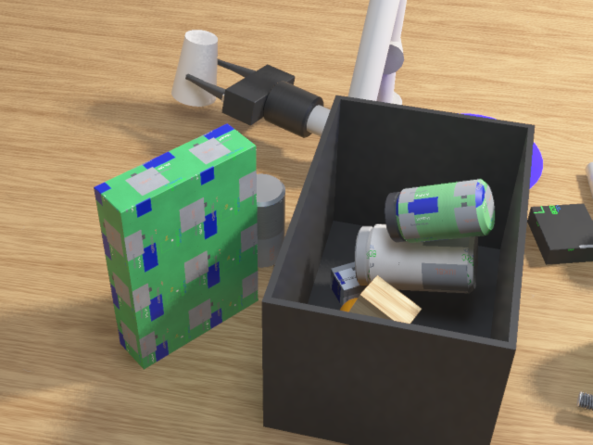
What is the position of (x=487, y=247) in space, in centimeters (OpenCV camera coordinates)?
(27.4, 3.5, 134.7)

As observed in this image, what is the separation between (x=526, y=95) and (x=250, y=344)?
72.5cm

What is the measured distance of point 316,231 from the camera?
122.4 cm

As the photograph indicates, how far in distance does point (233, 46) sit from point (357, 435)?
0.877 metres

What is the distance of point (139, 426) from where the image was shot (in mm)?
1116

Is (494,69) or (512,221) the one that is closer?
(512,221)

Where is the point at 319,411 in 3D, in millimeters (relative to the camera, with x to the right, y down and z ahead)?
(26, 215, 1073)

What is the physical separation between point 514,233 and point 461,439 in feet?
0.819

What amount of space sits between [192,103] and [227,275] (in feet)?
1.375

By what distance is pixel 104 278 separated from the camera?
1293 mm

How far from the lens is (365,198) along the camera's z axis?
1.340 metres

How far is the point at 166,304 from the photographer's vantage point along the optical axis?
113.6 centimetres

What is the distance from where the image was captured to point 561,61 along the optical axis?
171.1 centimetres

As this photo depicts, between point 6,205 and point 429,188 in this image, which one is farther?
point 6,205

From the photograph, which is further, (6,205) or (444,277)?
(6,205)

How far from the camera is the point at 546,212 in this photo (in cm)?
136.2

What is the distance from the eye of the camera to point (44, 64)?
1675 millimetres
